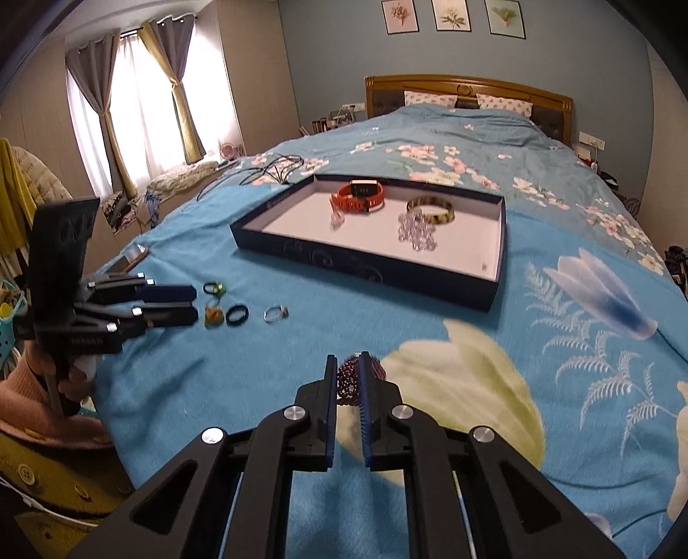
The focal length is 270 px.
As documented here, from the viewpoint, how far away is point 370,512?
0.10m

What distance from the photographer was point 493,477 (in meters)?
0.04

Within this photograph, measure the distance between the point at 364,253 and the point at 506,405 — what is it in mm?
159

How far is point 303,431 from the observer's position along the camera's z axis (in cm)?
7.0

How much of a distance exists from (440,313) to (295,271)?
14.6 centimetres

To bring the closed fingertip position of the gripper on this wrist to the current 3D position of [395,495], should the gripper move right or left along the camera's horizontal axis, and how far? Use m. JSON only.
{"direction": "right", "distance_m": 0.025}

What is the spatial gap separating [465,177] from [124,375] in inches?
29.81

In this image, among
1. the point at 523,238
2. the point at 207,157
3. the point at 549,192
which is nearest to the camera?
the point at 523,238

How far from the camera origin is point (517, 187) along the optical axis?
626 mm

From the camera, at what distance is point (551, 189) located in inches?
23.97

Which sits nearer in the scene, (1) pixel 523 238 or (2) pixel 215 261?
(1) pixel 523 238

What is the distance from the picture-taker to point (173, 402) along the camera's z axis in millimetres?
162

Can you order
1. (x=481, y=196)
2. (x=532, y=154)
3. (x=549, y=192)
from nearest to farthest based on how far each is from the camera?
(x=481, y=196) < (x=549, y=192) < (x=532, y=154)

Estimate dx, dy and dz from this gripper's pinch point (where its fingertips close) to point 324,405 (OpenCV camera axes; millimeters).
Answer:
(-8, -2, -49)

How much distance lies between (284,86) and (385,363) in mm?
3144

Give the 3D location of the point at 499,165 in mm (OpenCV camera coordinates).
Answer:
(564, -484, 755)

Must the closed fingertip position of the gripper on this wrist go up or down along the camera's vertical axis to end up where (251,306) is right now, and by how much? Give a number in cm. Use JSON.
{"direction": "up", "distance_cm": 2.9}

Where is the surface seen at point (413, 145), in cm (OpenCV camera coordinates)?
(23.2, -51.9, 77.2)

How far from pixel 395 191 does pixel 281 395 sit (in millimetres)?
310

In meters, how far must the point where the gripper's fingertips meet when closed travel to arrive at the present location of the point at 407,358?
0.06

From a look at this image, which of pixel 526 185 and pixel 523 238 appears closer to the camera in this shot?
pixel 523 238

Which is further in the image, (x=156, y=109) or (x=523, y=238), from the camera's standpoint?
(x=156, y=109)

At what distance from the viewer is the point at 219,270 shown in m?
0.28

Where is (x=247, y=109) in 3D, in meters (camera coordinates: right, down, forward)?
(-0.952, -1.828, 1.960)

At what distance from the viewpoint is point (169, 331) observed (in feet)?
0.72

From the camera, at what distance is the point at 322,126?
2.18 m

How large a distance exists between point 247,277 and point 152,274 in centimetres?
18.5
